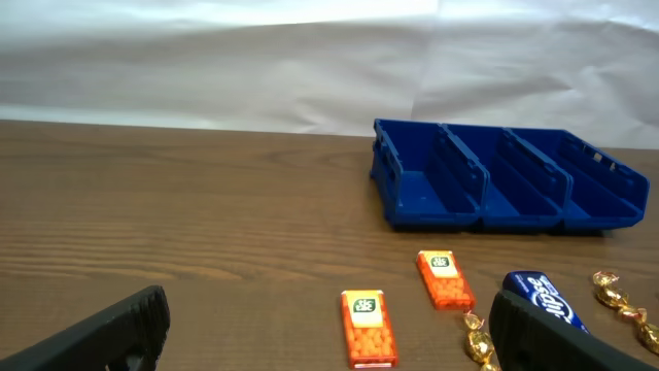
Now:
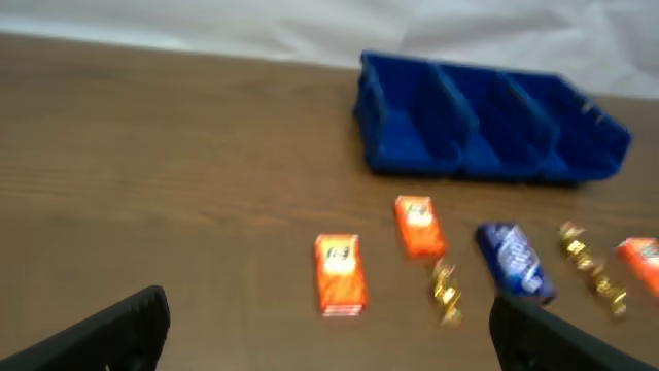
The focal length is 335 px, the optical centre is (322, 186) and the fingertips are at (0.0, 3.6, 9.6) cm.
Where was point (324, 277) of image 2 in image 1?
[352, 329]
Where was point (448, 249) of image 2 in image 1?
[476, 302]
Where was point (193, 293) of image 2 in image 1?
[222, 348]
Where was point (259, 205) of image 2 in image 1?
[284, 262]
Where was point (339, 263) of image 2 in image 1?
[366, 315]
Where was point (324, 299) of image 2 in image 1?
[354, 352]
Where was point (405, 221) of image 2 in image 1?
[428, 273]
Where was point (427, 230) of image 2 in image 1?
[452, 282]
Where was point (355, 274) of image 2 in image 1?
[383, 327]
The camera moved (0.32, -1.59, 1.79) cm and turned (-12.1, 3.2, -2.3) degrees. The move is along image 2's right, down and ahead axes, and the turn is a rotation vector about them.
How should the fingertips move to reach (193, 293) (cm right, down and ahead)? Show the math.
Same point in image 1: (222, 348)
Lens distortion: small
Corrected for the turn = (222, 348) rotated by (12.1, -3.2, 2.3) degrees = (205, 266)
Disparity in y = 266 − 293 = -27 px
Pixels from centre = 266 − 186 = 80 px
Depth = (focal length × move down − pixels from centre × move ahead) / disparity = (335 × (-1.59) − 80 × 1.79) / (-27) = (-532.65 − 143.2) / (-27) = -675.85 / (-27) = 25.0 cm
Right of the camera = (x − centre x) × depth / focal length = (193 − 322) × 25.0 / 335 = -9.6 cm
Down from the camera = (y − centre y) × depth / focal length = (293 − 186) × 25.0 / 335 = 8.0 cm
Offset = (right, down, depth) − fingertips = (-9.6, 8.0, 25.0) − (0.0, 3.6, 9.6) = (-9.6, 4.4, 15.4) cm
If I closed now, would that point be between the fingertips? no
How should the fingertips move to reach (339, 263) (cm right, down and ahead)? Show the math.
Same point in image 1: (366, 315)
Lens distortion: small
Corrected for the turn = (366, 315) rotated by (12.1, -3.2, 2.3) degrees = (342, 240)
Disparity in y = 240 − 263 = -23 px
Pixels from centre = 240 − 186 = 54 px
Depth = (focal length × move down − pixels from centre × move ahead) / disparity = (335 × (-1.59) − 54 × 1.79) / (-23) = (-532.65 − 96.66) / (-23) = -629.31 / (-23) = 27.4 cm
Right of the camera = (x − centre x) × depth / focal length = (339 − 322) × 27.4 / 335 = 1.4 cm
Down from the camera = (y − centre y) × depth / focal length = (263 − 186) × 27.4 / 335 = 6.3 cm
Offset = (right, down, depth) − fingertips = (1.4, 6.3, 27.4) − (0.0, 3.6, 9.6) = (1.4, 2.7, 17.8) cm
If I closed now, would that point be between the fingertips? no
